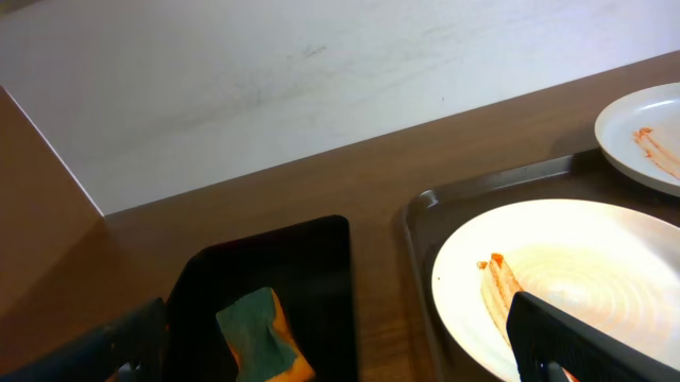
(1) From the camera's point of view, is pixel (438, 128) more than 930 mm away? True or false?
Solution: False.
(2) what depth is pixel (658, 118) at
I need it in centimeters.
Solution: 37.4 cm.
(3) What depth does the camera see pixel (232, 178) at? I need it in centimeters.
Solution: 66.0 cm.
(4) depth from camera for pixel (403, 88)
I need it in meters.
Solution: 0.577 m.
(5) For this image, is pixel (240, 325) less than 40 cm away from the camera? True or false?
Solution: True.
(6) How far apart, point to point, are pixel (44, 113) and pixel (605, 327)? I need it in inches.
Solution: 32.1 in.
